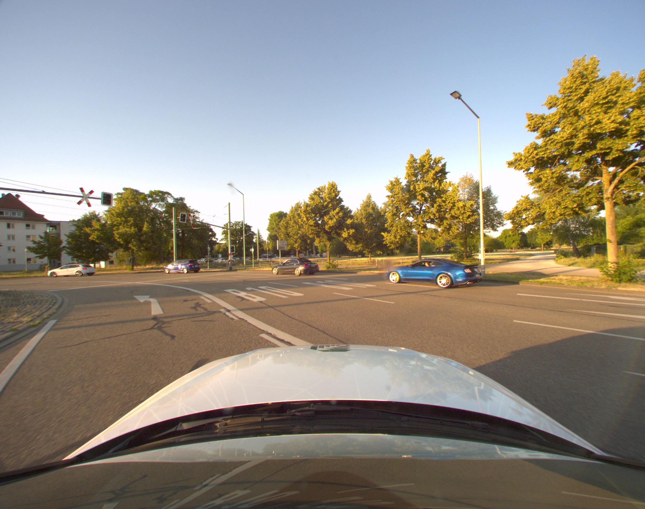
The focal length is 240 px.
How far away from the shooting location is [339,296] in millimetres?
8813

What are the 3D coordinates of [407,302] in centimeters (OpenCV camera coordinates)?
(251, 154, 754)

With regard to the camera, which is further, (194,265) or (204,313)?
(194,265)

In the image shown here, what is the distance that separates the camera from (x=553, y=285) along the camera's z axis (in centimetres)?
1080

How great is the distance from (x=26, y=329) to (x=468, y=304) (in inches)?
427

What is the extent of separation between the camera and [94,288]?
42.5 feet

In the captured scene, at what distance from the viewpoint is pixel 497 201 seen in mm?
22415

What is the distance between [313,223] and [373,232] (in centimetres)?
915

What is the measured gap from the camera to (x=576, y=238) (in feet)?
105

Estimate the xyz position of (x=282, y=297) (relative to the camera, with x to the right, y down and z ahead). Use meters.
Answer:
(-1.61, 1.60, 8.75)

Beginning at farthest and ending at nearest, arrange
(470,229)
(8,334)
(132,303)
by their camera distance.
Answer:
(470,229) > (132,303) > (8,334)

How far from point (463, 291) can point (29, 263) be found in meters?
90.5

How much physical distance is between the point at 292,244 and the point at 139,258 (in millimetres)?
36299

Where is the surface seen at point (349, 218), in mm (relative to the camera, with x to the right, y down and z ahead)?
(2458, -3768, 26350)

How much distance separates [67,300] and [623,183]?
22.8 metres

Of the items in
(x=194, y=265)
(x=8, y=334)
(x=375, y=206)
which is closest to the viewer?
(x=8, y=334)

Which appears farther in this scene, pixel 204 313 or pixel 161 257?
pixel 161 257

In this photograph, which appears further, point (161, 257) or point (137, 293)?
point (161, 257)

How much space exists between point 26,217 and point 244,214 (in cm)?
6668

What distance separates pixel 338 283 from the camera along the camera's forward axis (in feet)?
42.9

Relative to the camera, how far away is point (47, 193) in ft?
50.3

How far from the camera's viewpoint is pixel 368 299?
8185 mm

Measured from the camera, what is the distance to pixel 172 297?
9187mm
